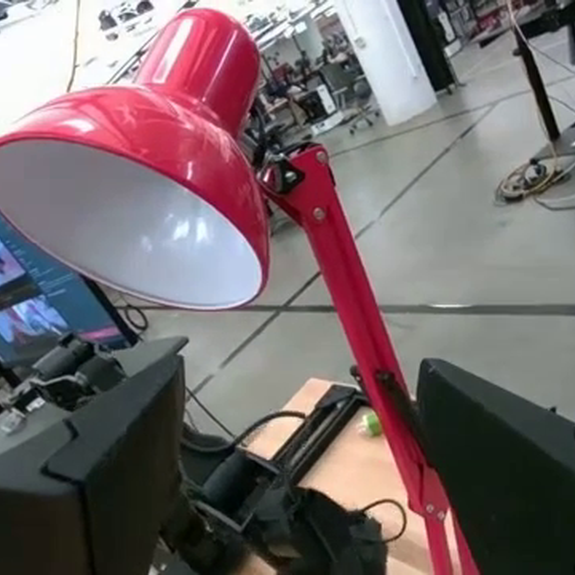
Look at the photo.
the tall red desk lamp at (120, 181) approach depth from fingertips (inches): 5.9
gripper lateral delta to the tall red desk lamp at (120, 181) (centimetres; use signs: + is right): -7.4
